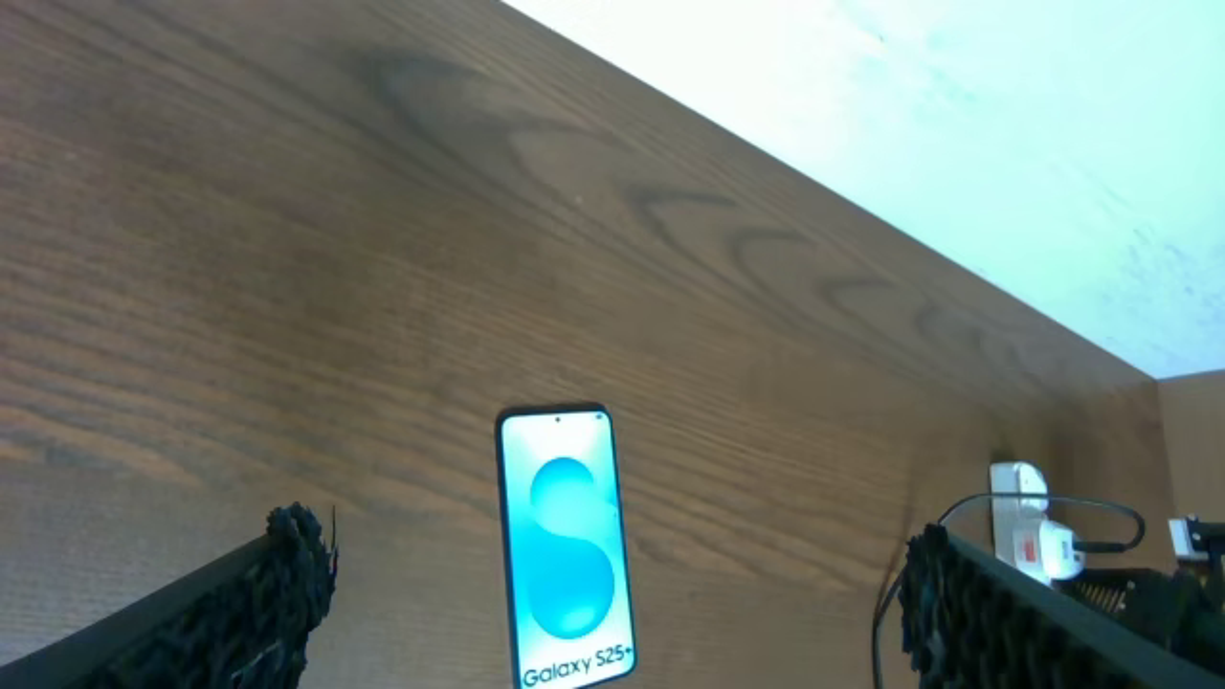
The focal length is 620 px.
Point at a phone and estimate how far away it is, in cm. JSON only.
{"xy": [563, 527], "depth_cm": 36.5}
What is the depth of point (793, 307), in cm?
52.4
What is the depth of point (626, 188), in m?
0.46
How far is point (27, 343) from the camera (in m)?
0.27
